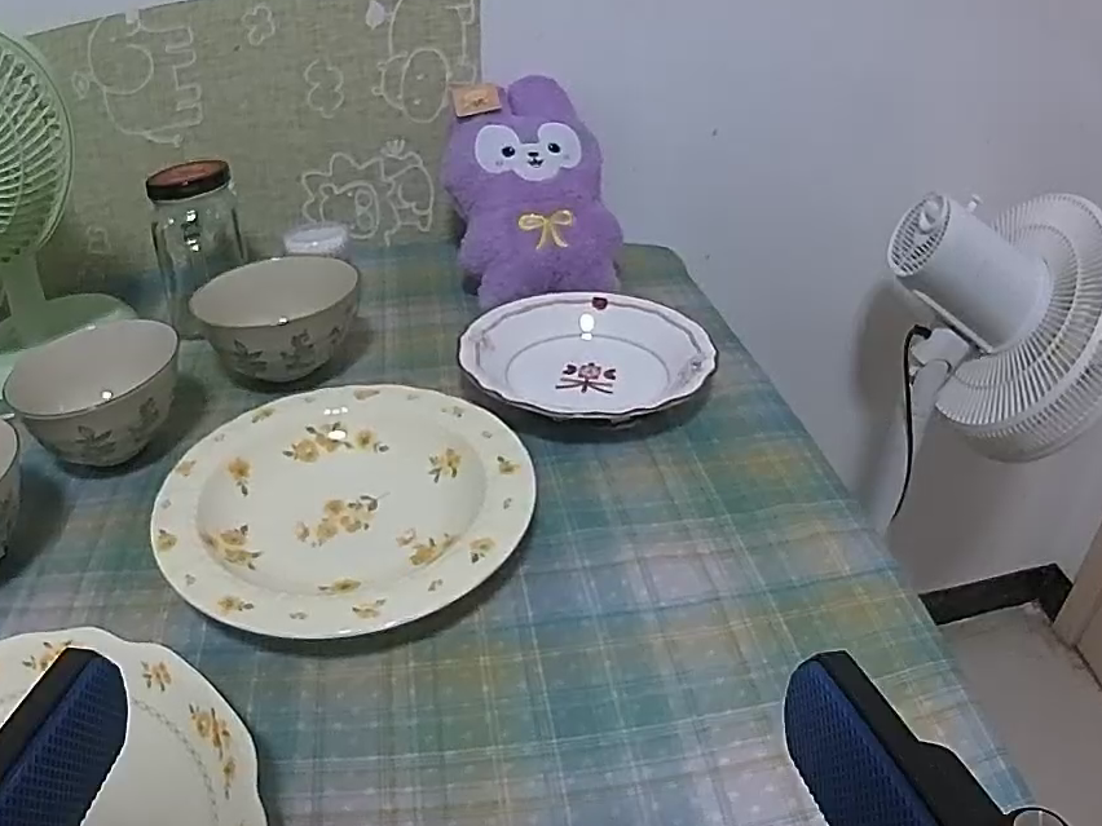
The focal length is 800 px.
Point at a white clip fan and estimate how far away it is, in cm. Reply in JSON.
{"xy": [1037, 294], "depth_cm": 60.2}
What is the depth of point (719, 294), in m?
0.819
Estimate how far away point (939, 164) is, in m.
0.740
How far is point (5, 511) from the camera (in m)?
0.394
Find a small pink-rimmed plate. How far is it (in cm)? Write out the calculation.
Pixel: (571, 352)
Opposite edges: (458, 356), (715, 356)
Size in the image = 715 - 458 = 257 px
Real size ~ 17.5 cm
Distance from the camera = focal length * real size / size in the image = 800 * 17.5 / 257 = 54.5 cm
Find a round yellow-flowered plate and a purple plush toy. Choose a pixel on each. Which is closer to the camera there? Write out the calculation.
Round yellow-flowered plate: at (326, 515), depth ~ 44.5 cm
Purple plush toy: at (527, 164), depth ~ 62.9 cm
Comparison: 44.5 < 62.9
Closer to the camera: round yellow-flowered plate
